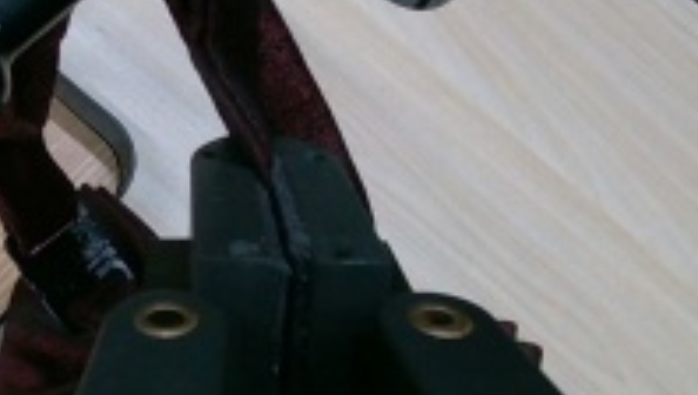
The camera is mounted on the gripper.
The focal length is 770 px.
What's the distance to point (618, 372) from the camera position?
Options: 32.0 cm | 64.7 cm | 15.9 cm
32.0 cm
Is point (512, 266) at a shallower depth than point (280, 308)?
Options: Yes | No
No
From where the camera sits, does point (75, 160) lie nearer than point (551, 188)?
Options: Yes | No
Yes
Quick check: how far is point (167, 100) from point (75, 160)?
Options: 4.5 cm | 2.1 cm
4.5 cm
